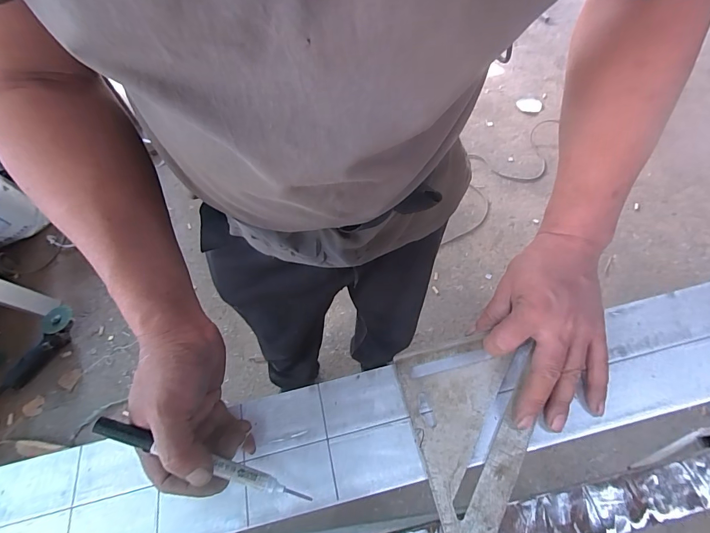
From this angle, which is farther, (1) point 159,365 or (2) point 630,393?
(2) point 630,393

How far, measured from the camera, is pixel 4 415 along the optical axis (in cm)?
127.1

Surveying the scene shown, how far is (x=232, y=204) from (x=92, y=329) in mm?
1480

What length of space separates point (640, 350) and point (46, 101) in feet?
1.803

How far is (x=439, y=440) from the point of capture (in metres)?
0.320

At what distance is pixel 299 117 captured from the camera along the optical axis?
0.753 ft

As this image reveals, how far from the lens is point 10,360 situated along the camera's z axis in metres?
1.405

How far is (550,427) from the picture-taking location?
1.042 ft

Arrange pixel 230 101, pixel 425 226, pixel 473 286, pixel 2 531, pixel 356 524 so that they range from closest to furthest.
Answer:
pixel 230 101 → pixel 2 531 → pixel 425 226 → pixel 356 524 → pixel 473 286

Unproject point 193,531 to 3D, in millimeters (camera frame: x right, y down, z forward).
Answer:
(-133, 219, 304)

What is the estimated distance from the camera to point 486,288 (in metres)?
1.402

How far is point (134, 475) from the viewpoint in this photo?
32.8 cm

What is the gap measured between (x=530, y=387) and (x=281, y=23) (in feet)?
1.040

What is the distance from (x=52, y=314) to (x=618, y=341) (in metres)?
1.701

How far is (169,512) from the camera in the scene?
31.1cm

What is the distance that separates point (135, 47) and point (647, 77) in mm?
358

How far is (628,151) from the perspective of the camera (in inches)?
11.79

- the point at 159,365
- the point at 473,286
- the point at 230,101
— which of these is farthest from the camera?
the point at 473,286

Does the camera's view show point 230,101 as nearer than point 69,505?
Yes

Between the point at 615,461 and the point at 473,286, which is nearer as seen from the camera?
the point at 615,461

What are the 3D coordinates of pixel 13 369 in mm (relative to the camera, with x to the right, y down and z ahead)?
(-1275, 386, 1374)

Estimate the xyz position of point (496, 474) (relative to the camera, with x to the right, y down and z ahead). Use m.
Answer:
(0.117, 0.172, 0.304)

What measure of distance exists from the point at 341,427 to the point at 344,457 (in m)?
0.025
